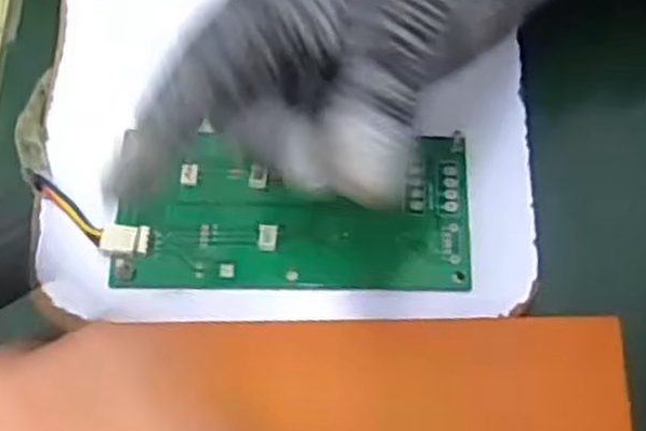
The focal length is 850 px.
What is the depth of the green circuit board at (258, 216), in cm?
32.5
